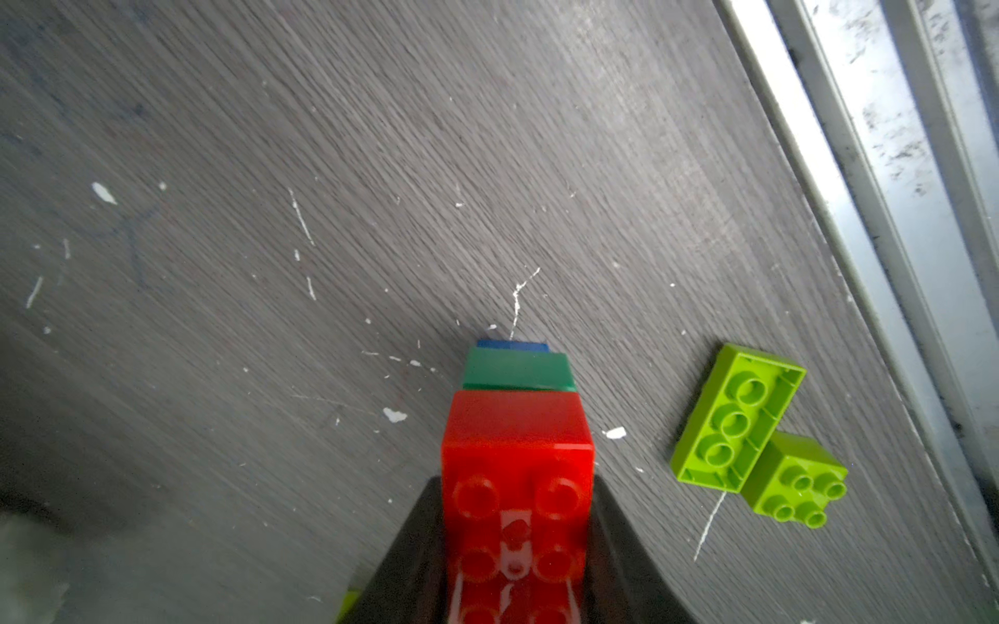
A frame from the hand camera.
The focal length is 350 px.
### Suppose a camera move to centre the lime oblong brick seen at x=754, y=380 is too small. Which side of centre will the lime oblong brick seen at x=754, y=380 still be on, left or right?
right

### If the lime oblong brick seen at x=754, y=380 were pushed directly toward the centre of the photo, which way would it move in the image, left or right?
left

